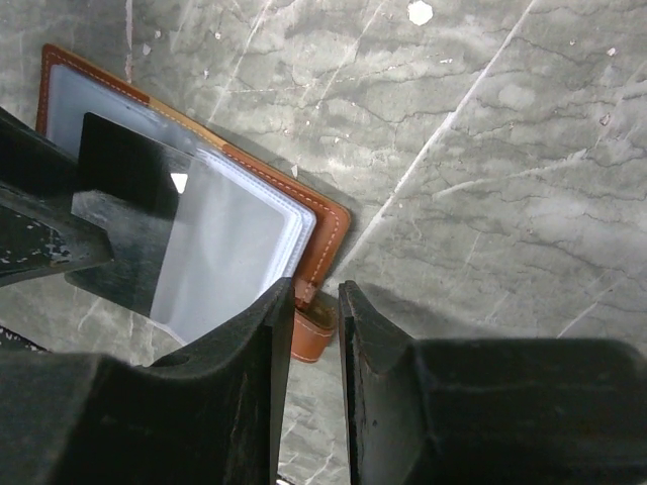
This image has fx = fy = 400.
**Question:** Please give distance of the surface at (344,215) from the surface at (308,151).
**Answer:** 28 millimetres

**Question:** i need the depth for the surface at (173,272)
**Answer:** 178 millimetres

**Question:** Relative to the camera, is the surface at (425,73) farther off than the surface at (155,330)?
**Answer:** no

